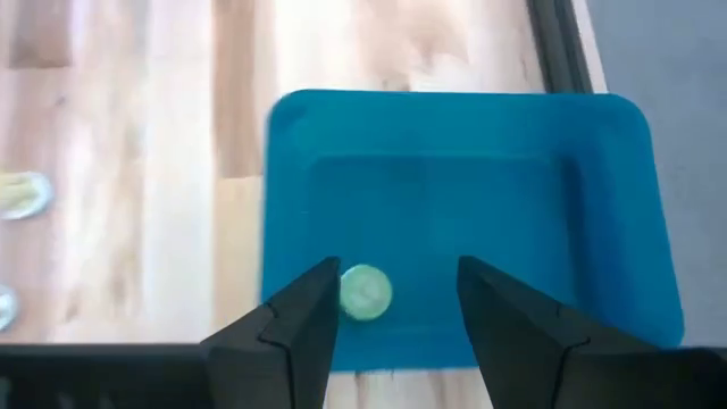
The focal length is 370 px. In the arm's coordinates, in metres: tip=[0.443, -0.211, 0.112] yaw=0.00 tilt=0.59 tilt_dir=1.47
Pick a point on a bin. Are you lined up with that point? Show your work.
Bin: at (591, 228)
Going straight down, the gripper lands at: (380, 276)
Offset right in the picture ≈ 0.130 m
Offset up in the picture ≈ 0.030 m
Picture right, in the arm's axes = (cos(yaw), sin(yaw)) = (cos(0.00), sin(0.00)) = (1.000, 0.000)
Picture up, in the arm's axes = (-sin(yaw), cos(yaw)) = (0.000, 1.000)
Move = offset right × picture right + offset up × picture up = 0.130 × (1.000, 0.000) + 0.030 × (0.000, 1.000) = (0.130, 0.030) m
Target = tip + move = (0.443, -0.211) + (0.130, 0.030) = (0.573, -0.181) m
Length of the move = √(0.130² + 0.030²) = 0.133 m
Lined up (within 0.02 m)? 0.133 ≥ 0.02, so no
